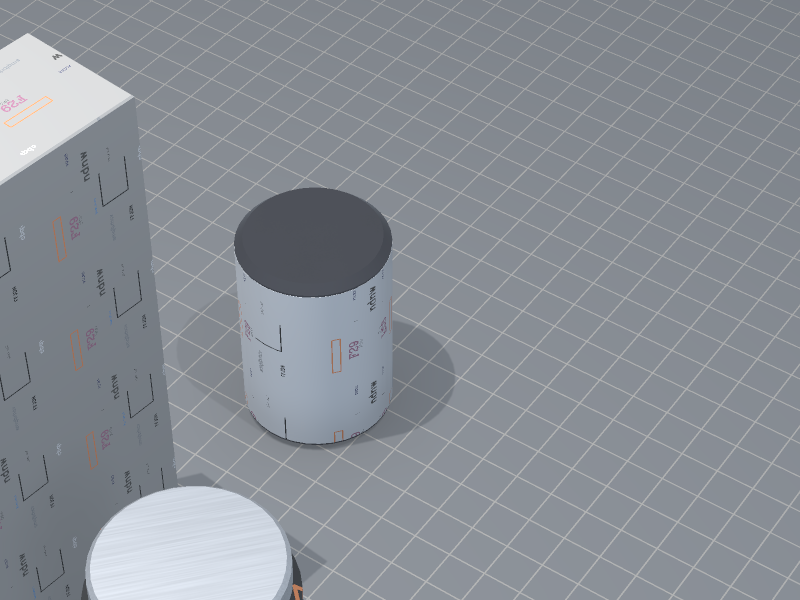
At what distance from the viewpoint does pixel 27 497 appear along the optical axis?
860 mm

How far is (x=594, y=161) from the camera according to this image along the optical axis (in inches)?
46.81

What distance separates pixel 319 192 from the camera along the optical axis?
100.5 cm

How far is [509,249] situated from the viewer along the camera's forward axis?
1.137 meters

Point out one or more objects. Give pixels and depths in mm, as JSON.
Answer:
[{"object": "can", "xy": [315, 314], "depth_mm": 969}]

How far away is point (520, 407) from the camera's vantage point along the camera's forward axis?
105.5 centimetres

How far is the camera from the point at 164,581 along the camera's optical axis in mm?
820

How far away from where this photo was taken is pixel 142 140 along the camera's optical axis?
1202 mm

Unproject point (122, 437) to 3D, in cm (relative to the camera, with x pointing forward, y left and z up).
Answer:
(89.4, 11.7, -5.8)

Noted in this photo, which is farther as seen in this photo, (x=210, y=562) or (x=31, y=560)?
(x=31, y=560)

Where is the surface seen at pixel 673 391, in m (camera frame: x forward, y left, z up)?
(1.063, -0.138, -0.046)

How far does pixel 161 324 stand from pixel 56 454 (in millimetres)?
241

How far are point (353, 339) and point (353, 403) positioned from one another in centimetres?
4.4

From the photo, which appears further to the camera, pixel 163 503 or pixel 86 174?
pixel 163 503

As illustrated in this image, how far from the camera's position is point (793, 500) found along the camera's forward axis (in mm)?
1012

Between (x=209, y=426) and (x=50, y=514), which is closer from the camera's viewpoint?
(x=50, y=514)

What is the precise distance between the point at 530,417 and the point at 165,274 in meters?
0.216

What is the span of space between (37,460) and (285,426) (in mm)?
196
